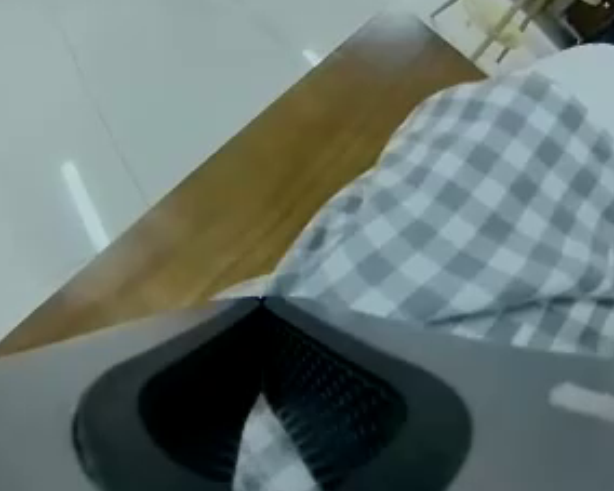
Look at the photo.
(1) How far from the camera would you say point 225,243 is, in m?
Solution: 0.296
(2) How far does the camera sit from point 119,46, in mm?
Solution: 999
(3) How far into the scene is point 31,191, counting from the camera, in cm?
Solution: 83.8
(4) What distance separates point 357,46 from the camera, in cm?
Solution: 38.7
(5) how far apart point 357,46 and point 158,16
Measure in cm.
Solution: 120.3
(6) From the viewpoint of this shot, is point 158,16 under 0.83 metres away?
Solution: no
